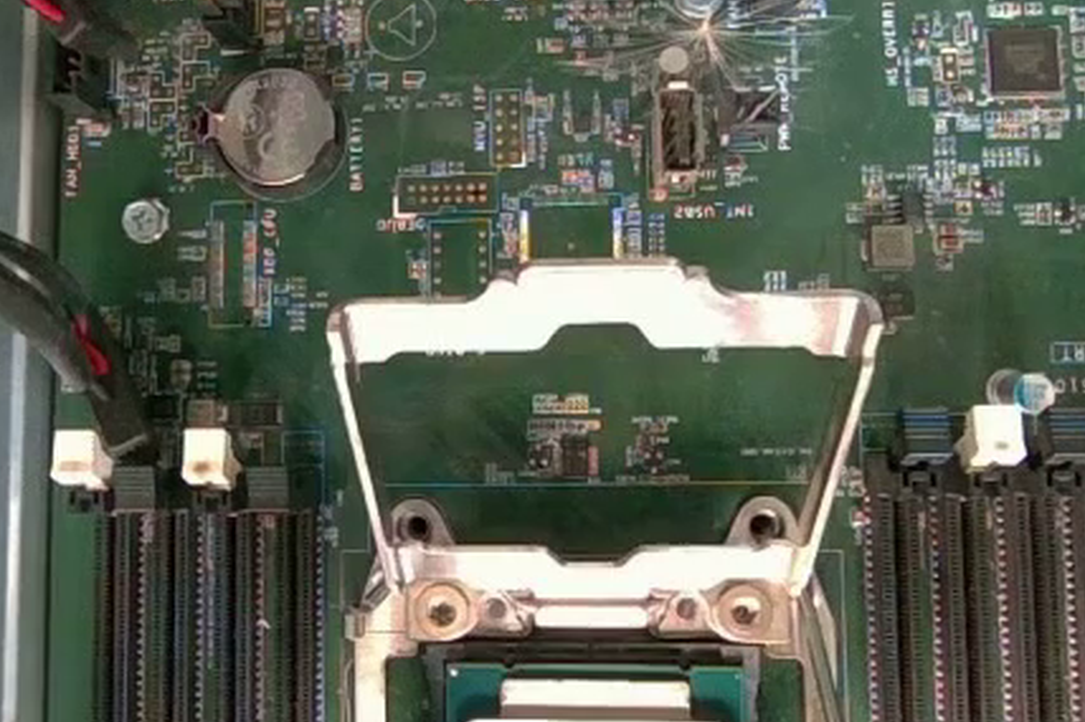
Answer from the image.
The real width of the chip seen at (1020,54) is roughly 1.2 cm.
The circuit board seen at (931,133) is at a depth of 16.2 cm.
Going straight from the chip seen at (1020,54) to the circuit board seen at (931,133) covers 1.9 cm.
